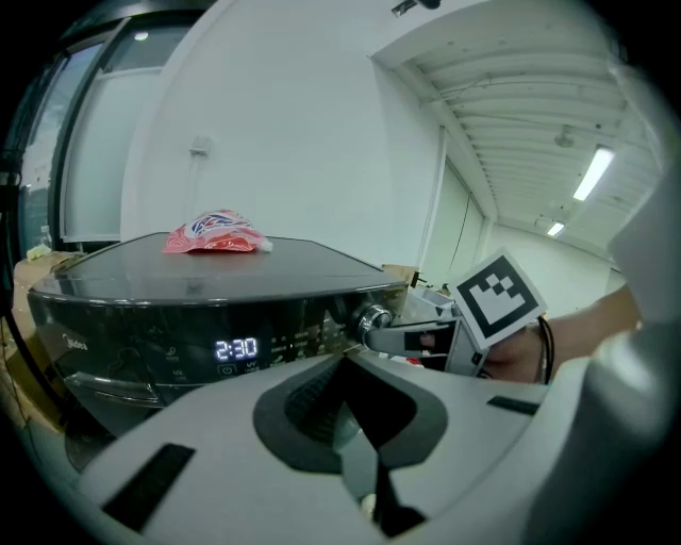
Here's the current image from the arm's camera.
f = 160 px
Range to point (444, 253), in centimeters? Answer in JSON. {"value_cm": 229.3}
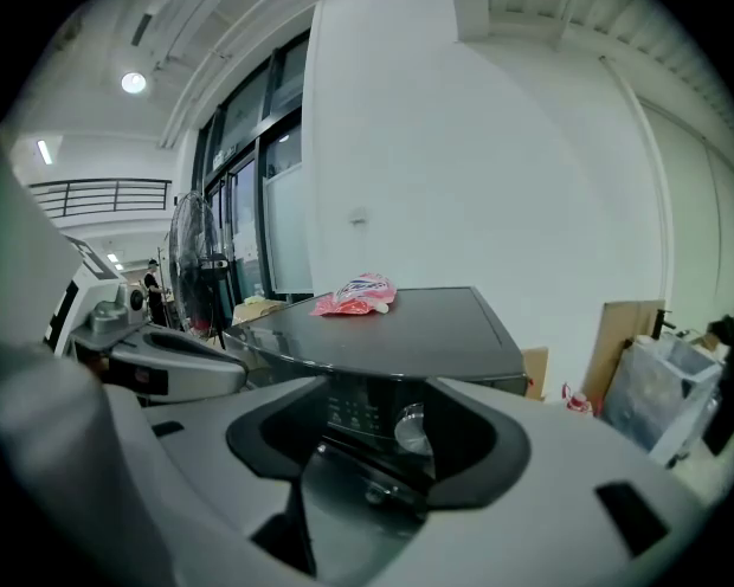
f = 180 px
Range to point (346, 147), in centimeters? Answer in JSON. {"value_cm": 90.3}
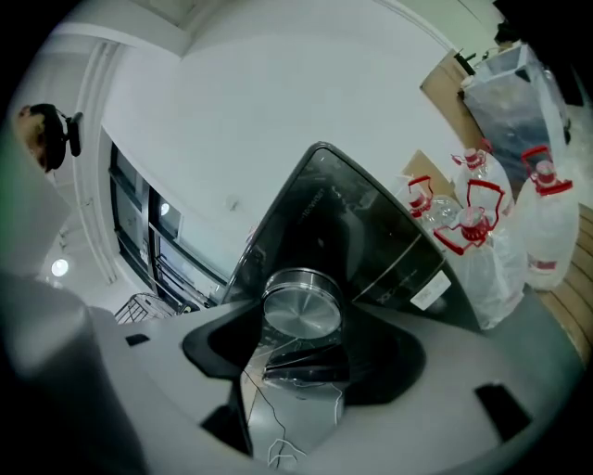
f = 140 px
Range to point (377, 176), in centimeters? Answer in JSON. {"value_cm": 70.7}
